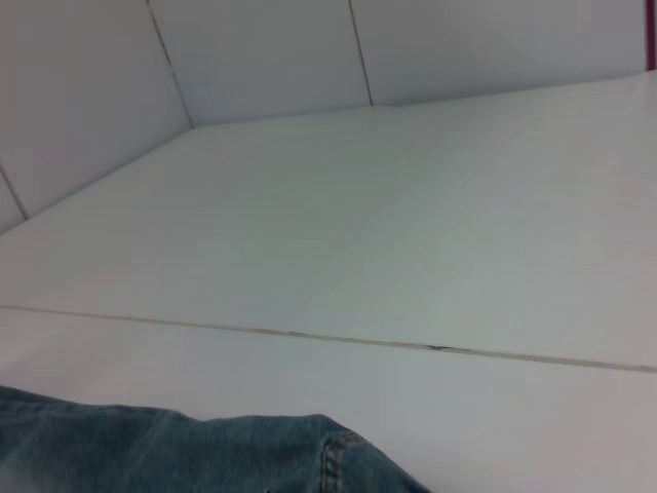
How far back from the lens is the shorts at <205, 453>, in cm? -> 32.8
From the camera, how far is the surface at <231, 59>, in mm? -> 1033
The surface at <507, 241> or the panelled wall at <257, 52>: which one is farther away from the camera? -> panelled wall at <257, 52>
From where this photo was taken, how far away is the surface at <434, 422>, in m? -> 0.331
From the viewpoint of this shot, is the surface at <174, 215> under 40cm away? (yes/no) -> No
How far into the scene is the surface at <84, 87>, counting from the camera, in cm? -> 94.3
